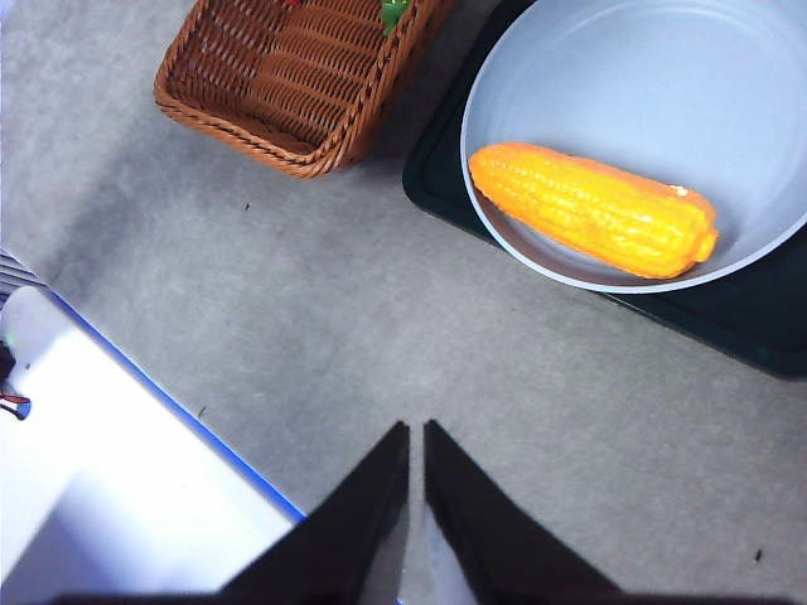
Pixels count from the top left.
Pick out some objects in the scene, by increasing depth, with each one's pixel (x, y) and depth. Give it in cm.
1. yellow toy corn: [633, 223]; 27.5 cm
2. black tray: [757, 314]; 28.2 cm
3. gray round plate: [708, 96]; 31.7 cm
4. brown wicker basket: [305, 88]; 43.1 cm

